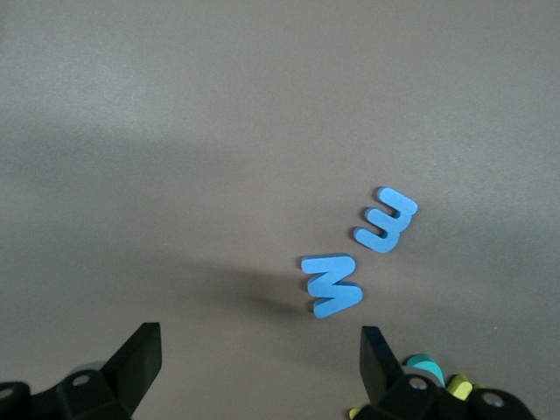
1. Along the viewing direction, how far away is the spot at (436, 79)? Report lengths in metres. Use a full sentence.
The depth of the spot at (436, 79) is 0.192 metres.
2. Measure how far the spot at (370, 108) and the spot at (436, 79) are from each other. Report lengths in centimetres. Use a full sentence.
From the spot at (370, 108) to the spot at (436, 79) it is 4.0 centimetres.
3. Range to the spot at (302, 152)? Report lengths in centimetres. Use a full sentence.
From the viewpoint of this photo, the spot at (302, 152) is 20.0 centimetres away.
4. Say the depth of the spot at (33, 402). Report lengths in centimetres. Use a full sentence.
The z-distance from the camera to the spot at (33, 402) is 10.0 centimetres.
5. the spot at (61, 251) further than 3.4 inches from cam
yes
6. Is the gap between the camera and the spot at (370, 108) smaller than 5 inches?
no
